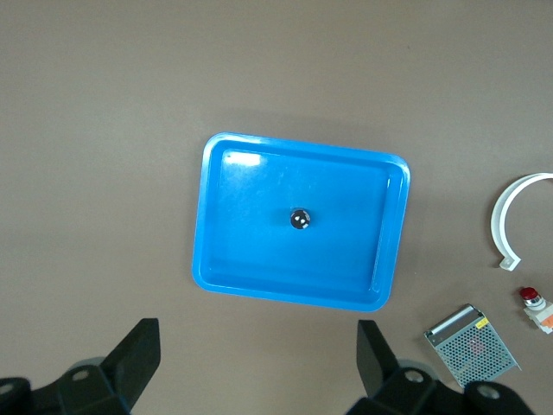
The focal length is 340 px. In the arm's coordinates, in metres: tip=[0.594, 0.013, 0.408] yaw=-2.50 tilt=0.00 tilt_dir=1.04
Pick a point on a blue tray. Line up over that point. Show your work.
Blue tray: at (337, 263)
Going straight down, the gripper lands at: (274, 225)
Gap right in the picture ≈ 0.108 m
Gap up in the picture ≈ -0.067 m
Picture right, in the arm's axes = (cos(yaw), sin(yaw)) = (cos(-2.50), sin(-2.50)) = (-0.801, -0.598)
Picture up, in the arm's axes = (-sin(yaw), cos(yaw)) = (0.598, -0.801)
Move = gap right × picture right + gap up × picture up = 0.108 × (-0.801, -0.598) + (-0.067) × (0.598, -0.801) = (-0.127, -0.011) m
Target = tip + move = (0.594, 0.013) + (-0.127, -0.011) = (0.467, 0.002) m
Length of the move = √((-0.127)² + (-0.011)²) = 0.127 m
Lined up before the move (within 0.02 m)? 0.127 ≥ 0.02, so no
